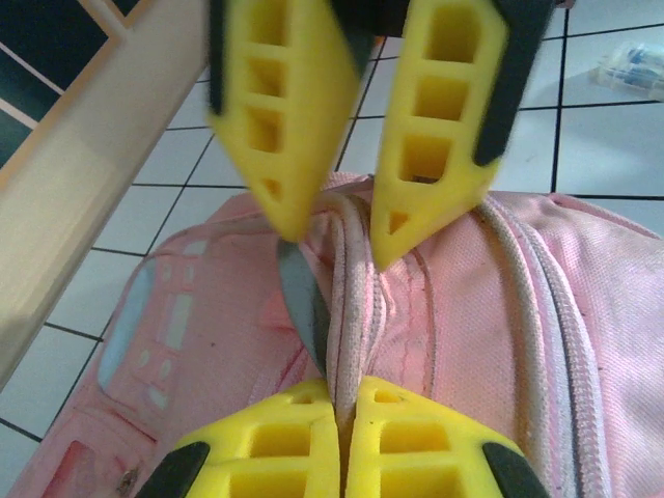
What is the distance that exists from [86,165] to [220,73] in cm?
52.2

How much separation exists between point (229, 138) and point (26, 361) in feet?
1.571

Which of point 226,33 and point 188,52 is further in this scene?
point 188,52

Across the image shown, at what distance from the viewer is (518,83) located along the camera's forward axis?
7.9 cm

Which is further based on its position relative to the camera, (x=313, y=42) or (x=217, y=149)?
(x=217, y=149)

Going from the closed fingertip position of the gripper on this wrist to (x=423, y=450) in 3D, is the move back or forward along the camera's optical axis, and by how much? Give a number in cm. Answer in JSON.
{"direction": "back", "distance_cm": 2.2}

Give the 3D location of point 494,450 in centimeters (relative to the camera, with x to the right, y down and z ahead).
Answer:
(2.5, 3.1, 6.2)

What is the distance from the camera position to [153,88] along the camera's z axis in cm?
60.6

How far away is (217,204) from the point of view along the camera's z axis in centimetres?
46.3

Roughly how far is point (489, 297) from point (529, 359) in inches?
0.66

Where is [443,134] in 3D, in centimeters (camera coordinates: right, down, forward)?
(2.4, -2.5, 8.6)

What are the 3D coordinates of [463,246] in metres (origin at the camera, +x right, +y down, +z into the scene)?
(0.035, -0.001, 0.107)

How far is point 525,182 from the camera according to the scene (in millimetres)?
341

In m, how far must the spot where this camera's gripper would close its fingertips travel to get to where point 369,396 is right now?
0.016

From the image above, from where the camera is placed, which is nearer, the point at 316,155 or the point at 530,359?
the point at 530,359

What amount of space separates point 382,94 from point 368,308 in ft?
1.382

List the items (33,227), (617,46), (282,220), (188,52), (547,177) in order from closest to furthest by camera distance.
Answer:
(282,220)
(547,177)
(617,46)
(33,227)
(188,52)

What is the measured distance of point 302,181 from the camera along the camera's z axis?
0.108 metres

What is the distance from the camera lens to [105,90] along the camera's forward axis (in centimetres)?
54.4

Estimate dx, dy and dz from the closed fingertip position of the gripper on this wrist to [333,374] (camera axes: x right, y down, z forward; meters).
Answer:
(-0.001, -0.009, -0.011)

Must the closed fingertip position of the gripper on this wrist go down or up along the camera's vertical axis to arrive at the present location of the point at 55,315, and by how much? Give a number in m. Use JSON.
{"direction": "down", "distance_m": 0.039}

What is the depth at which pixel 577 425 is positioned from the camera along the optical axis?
82 mm

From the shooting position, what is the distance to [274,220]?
10.6 cm

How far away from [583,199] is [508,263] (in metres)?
0.269

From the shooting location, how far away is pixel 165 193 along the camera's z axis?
0.510m

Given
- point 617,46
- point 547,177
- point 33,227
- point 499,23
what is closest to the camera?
point 499,23
